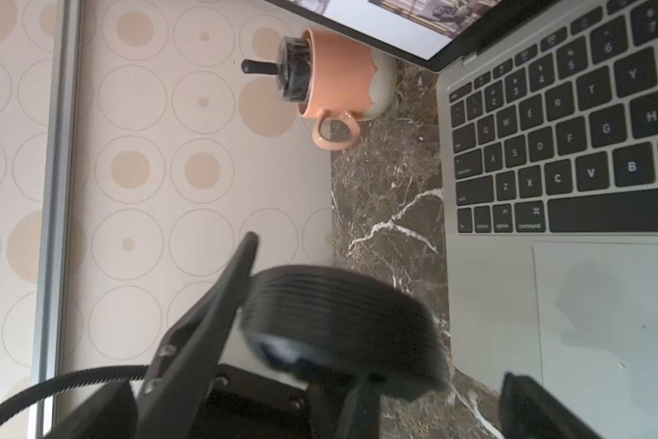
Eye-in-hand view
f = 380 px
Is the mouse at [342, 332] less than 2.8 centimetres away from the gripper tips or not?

Yep

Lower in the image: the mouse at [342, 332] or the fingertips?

The fingertips

